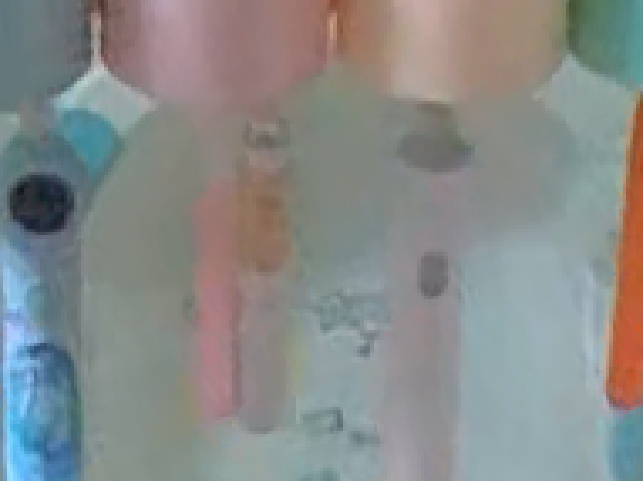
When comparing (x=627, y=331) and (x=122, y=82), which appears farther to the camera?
(x=627, y=331)

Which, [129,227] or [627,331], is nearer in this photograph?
[129,227]

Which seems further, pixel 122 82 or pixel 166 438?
pixel 166 438

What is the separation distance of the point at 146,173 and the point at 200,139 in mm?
19

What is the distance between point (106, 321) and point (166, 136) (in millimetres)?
77

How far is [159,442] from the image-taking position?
2.107 ft

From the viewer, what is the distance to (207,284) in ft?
2.015

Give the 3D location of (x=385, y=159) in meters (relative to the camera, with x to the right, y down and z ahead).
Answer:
(0.020, -0.025, 0.601)

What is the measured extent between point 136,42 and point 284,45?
0.049 metres

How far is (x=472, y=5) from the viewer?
0.577 meters

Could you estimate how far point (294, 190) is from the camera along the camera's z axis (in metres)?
0.601

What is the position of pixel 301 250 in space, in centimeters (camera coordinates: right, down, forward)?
(-0.7, 0.3, 61.6)

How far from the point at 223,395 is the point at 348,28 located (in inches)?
5.41

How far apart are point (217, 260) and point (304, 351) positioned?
0.048 metres

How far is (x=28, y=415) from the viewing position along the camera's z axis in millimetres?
629

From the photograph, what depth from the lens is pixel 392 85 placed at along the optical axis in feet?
1.898

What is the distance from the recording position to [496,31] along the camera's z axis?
1.915 ft

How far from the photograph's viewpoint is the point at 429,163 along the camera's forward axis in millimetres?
605

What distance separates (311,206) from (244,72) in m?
0.061

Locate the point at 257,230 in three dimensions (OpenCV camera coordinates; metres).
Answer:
(-0.020, -0.003, 0.608)

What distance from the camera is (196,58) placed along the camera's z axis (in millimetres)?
552
